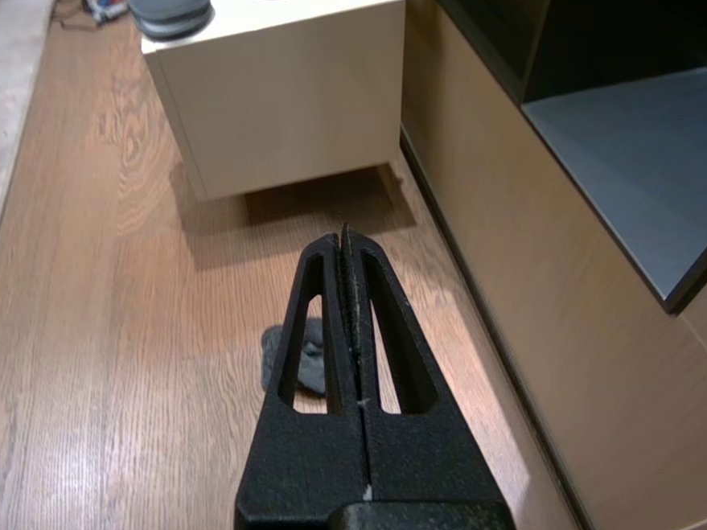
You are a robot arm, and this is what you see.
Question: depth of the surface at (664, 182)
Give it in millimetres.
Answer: Approximately 528 millimeters.

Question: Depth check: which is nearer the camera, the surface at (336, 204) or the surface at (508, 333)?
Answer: The surface at (508, 333).

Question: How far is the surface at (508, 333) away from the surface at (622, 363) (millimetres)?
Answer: Approximately 262 millimeters.

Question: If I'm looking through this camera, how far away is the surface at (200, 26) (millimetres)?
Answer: Approximately 706 millimeters.

